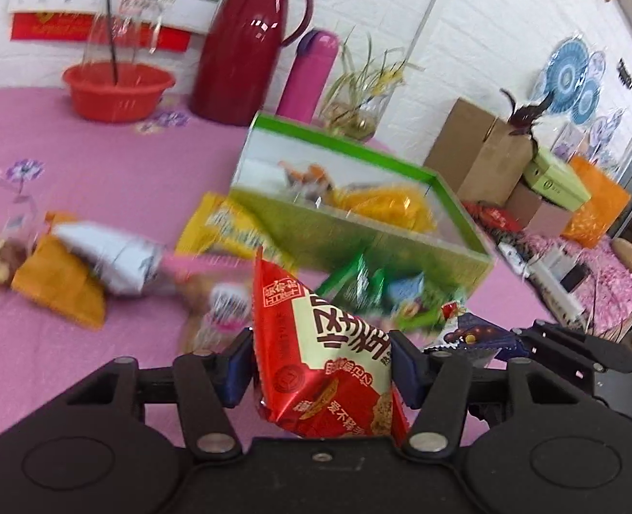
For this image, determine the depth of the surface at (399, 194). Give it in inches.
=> Its depth is about 13.9 inches.
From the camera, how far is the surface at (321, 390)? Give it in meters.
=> About 0.123 meters.
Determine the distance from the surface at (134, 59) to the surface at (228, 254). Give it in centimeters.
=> Close to 42.7 centimeters.
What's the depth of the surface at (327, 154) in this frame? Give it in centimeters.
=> 48.3 centimeters.
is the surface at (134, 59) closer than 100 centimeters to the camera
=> Yes.
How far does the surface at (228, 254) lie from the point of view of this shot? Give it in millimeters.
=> About 250 millimeters.
